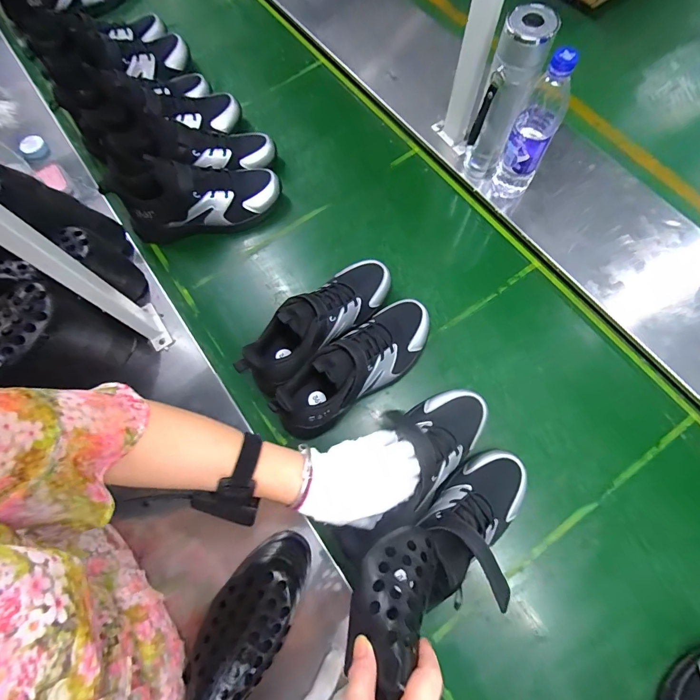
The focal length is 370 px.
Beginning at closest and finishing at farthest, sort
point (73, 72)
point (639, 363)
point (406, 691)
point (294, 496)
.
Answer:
point (406, 691) → point (294, 496) → point (639, 363) → point (73, 72)

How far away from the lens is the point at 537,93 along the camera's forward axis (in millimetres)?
545

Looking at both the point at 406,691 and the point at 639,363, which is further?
the point at 639,363

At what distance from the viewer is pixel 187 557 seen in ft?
1.948

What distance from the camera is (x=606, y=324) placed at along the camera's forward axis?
0.631m

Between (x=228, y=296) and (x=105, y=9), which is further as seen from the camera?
(x=105, y=9)

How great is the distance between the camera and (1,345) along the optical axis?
16.24 inches

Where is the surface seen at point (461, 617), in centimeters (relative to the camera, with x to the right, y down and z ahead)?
(15.1, 36.3, 50.5)

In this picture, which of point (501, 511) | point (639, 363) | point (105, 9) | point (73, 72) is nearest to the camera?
point (501, 511)

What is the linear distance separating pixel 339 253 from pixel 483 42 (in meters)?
0.384

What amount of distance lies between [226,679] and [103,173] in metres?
0.881

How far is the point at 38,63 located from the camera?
74.1 centimetres

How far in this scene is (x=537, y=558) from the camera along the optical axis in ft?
1.733

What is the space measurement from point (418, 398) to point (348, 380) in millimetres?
144

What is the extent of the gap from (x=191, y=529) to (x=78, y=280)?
46.8 cm

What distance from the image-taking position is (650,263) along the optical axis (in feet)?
2.122

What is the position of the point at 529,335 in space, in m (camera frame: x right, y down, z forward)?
(0.304, -0.024, 0.634)

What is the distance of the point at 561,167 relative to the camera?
713 millimetres

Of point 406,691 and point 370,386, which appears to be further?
point 370,386

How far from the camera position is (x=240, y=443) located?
37.7 centimetres

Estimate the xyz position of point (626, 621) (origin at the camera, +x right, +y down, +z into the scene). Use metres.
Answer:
(0.369, 0.363, 0.499)

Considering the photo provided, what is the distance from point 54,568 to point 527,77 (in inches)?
29.54

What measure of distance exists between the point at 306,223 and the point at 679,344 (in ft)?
2.187
